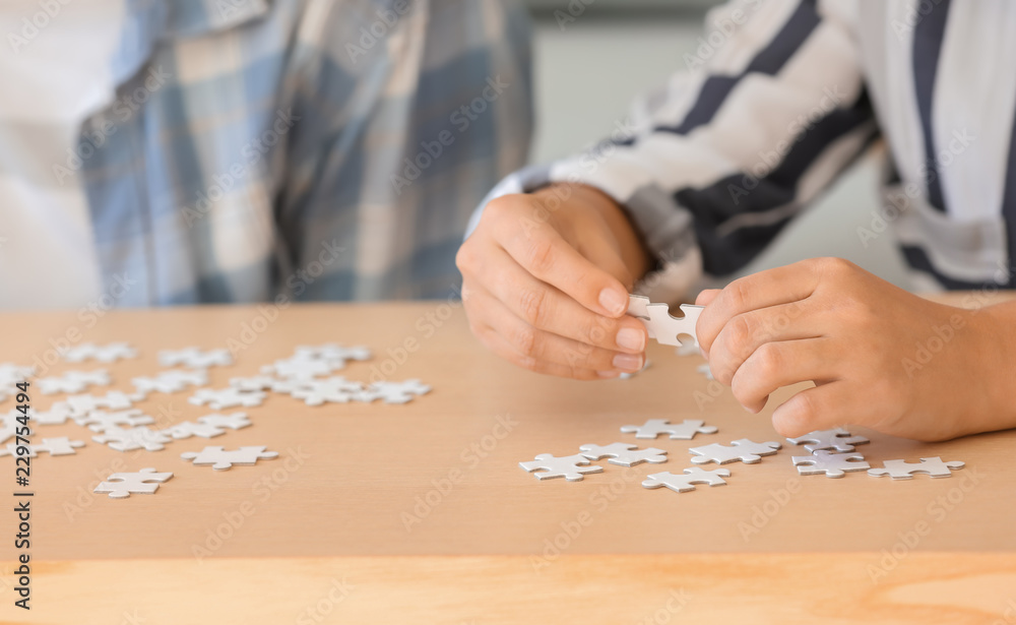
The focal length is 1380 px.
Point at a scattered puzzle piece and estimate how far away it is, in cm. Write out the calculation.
Position in the image: (670, 429)
Edge pixels: (621, 430), (715, 428)
Size in pixels = √((715 − 621)² + (430 − 428)²) = 94 px
Real size ≈ 2.9 cm
Distance from the camera = focal length × real size / size in pixels = 1380 × 2.9 / 94 = 42.6 cm
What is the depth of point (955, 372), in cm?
39.7
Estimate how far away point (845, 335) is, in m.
0.39
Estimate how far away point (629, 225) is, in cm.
55.0
